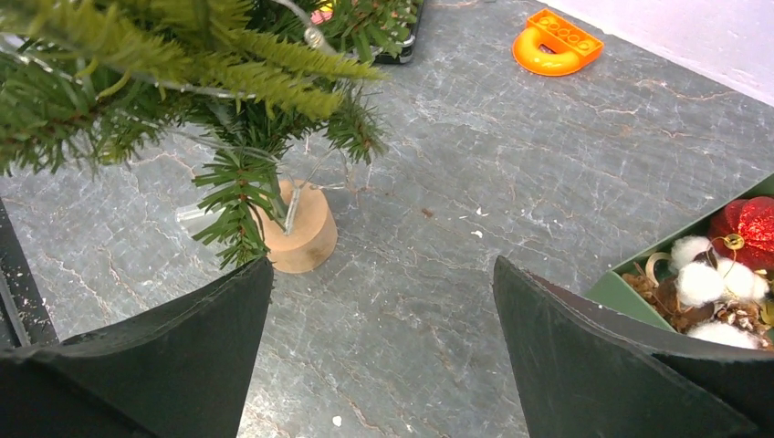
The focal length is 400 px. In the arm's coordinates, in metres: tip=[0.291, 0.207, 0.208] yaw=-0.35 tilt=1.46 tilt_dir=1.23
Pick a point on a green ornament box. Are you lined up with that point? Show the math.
Green ornament box: at (611, 292)
Where the gripper would land if lowered straight down: (399, 376)
Gap right in the image ≈ 0.159 m
Gap up in the image ≈ 0.046 m
Image right, in the arm's axes = (cos(yaw), sin(yaw)) = (cos(-0.35), sin(-0.35)) = (0.939, -0.343)
Image up, in the arm's axes = (-sin(yaw), cos(yaw)) = (0.343, 0.939)
Move = gap right × image right + gap up × image up = 0.159 × (0.939, -0.343) + 0.046 × (0.343, 0.939) = (0.165, -0.011) m
New position = tip + move = (0.291, 0.207) + (0.165, -0.011) = (0.456, 0.196) m
Distance to move = √(0.165² + (-0.011)²) = 0.165 m
Lined up (within 0.02 m)? 0.165 ≥ 0.02, so no
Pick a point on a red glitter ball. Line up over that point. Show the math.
Red glitter ball: at (746, 218)
Where the gripper would land if lowered straight down: (399, 376)
Gap right in the image ≈ 0.260 m
Gap up in the image ≈ 0.091 m
Image right, in the arm's axes = (cos(yaw), sin(yaw)) = (cos(-0.35), sin(-0.35)) = (0.939, -0.343)
Image up, in the arm's axes = (-sin(yaw), cos(yaw)) = (0.343, 0.939)
Move = gap right × image right + gap up × image up = 0.260 × (0.939, -0.343) + 0.091 × (0.343, 0.939) = (0.275, -0.004) m
New position = tip + move = (0.291, 0.207) + (0.275, -0.004) = (0.566, 0.203) m
Distance to move = √(0.275² + (-0.004)²) = 0.275 m
Lined up before moving (within 0.02 m)? 0.275 ≥ 0.02, so no
